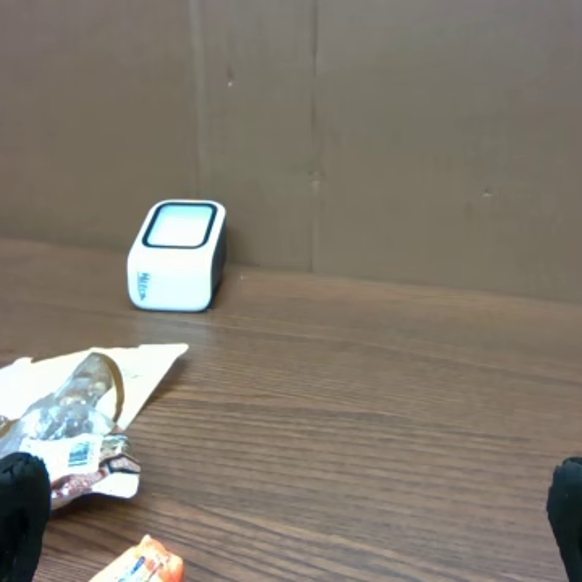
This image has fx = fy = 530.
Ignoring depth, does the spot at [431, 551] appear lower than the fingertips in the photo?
yes
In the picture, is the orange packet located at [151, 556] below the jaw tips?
yes
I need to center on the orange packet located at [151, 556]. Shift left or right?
left
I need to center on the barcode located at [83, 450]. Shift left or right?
left
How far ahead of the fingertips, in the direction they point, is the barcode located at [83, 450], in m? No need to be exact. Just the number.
0.17
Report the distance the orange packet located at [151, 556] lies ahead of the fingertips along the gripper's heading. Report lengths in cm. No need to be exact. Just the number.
9
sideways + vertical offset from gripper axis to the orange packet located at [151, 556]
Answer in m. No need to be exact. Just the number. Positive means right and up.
-0.07, -0.14
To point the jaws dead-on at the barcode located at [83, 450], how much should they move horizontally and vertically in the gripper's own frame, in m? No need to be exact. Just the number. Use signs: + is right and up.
-0.13, -0.15
